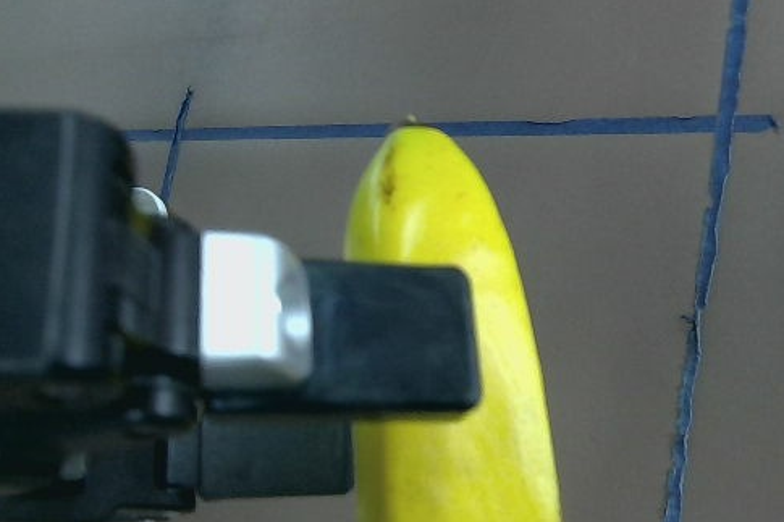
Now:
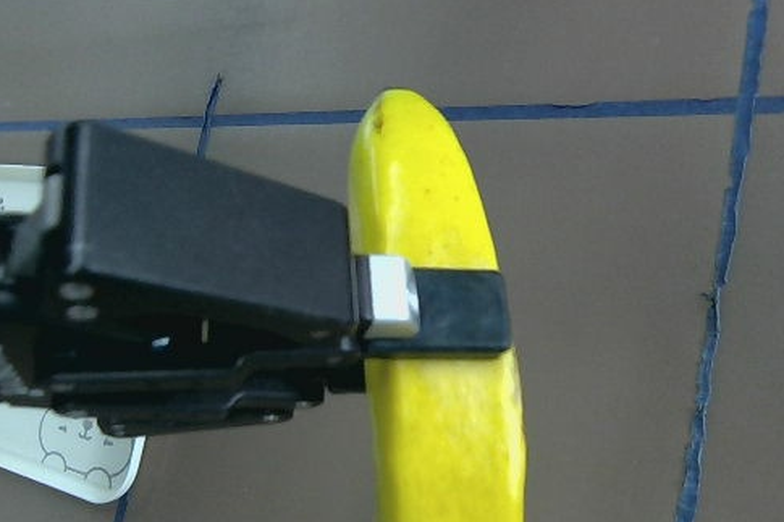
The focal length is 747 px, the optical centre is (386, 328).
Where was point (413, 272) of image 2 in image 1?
moved
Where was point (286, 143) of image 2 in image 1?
[259, 157]
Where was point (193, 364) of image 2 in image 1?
moved
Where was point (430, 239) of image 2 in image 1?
moved
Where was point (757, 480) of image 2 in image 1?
[740, 508]
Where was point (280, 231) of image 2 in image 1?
moved
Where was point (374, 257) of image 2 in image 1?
moved
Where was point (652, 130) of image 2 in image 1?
[630, 148]
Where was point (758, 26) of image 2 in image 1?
[737, 44]
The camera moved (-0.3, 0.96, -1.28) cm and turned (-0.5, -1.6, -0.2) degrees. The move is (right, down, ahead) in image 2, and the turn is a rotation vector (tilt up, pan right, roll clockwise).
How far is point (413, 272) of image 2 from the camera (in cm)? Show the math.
In image 1: it moved, so can't triangulate
Depth ≈ 17.8 cm
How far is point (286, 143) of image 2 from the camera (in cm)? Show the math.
In image 1: (259, 157)
Lens distortion: small
With the camera's turn undone = (259, 157) rotated by (0.5, 1.6, 0.2) degrees = (281, 150)
Shift in y = 150 - 143 = 7 px, too small to triangulate
Depth ≈ 56.7 cm
